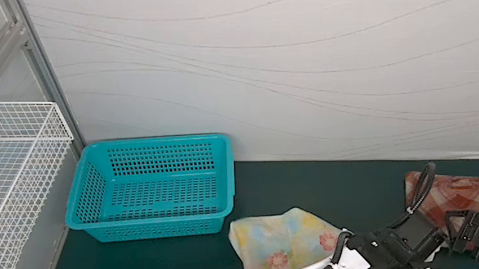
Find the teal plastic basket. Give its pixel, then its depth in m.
(178, 188), 1.181 m
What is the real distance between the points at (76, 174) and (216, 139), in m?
0.33
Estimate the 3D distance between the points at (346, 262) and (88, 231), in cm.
65.7
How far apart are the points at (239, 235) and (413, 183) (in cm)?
44.7
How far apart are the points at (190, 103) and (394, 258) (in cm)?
68.9
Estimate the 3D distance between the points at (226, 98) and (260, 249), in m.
0.37
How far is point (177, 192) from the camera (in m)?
1.18
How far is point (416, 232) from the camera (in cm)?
69.9
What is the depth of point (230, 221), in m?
1.09
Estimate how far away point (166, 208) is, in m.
1.14
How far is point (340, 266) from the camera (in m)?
0.61
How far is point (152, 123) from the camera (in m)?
1.17
